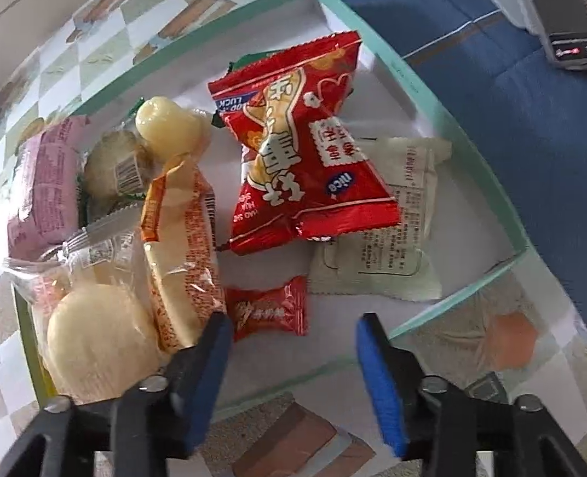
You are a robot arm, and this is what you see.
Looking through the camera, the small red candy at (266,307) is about 162 mm away.
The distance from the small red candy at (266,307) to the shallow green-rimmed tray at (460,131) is 129 mm.
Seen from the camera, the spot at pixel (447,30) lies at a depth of 197 mm.
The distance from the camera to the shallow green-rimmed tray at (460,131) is 146 mm.
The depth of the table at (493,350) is 143 mm.
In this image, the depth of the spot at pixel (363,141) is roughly 165 mm.
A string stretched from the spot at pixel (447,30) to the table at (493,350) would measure 218 mm.
